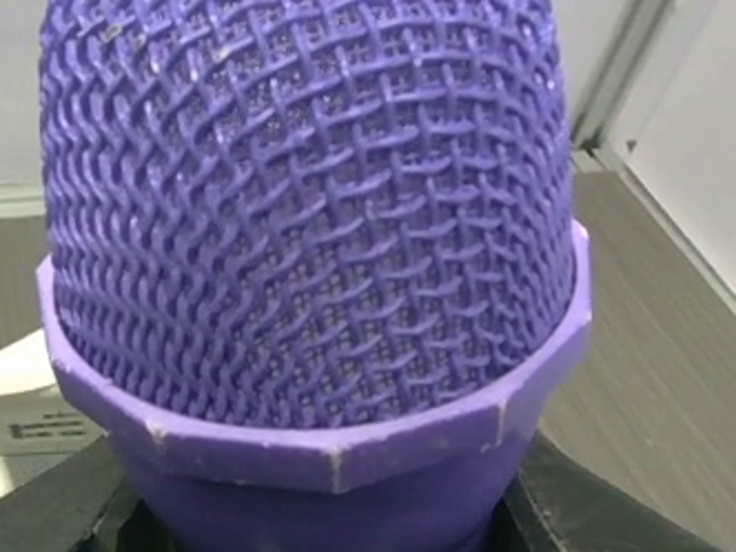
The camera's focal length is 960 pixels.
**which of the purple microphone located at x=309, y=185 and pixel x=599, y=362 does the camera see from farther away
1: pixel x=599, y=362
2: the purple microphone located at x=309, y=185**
1: pixel x=599, y=362

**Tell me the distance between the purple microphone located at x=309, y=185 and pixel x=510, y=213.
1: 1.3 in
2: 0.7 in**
2: 0.7 in

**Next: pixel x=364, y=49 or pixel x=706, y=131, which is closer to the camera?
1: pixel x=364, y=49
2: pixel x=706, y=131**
1: pixel x=364, y=49

